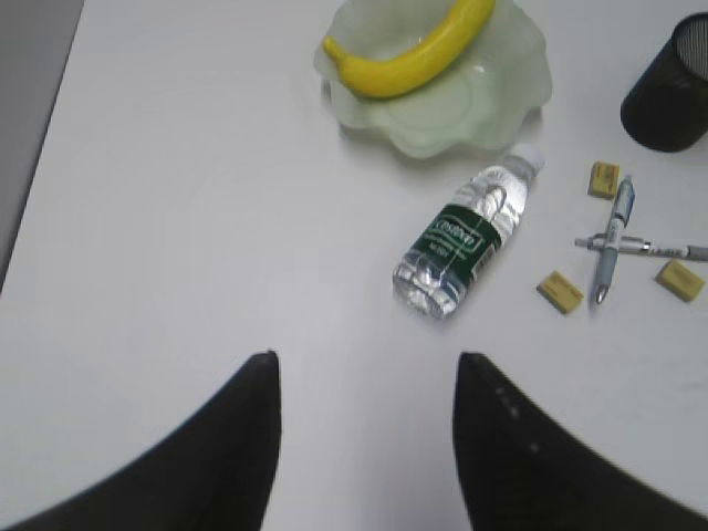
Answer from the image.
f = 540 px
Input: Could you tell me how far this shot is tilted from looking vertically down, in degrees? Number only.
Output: 21
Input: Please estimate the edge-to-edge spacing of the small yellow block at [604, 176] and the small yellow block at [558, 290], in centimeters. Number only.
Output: 9.0
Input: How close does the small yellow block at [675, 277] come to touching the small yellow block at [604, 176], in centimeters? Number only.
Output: 7.4
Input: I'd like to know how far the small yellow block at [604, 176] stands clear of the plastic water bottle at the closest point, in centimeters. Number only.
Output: 5.5
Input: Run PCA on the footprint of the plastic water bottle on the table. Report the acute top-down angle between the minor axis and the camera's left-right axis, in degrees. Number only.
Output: 41
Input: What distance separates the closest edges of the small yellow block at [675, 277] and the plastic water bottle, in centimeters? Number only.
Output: 12.6
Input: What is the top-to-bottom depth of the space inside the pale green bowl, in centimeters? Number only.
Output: 4.9
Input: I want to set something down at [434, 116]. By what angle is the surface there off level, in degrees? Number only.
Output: 1
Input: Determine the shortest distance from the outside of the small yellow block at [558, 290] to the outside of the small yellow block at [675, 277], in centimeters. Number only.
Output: 7.1
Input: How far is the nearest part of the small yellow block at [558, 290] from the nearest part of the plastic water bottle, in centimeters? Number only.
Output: 4.7
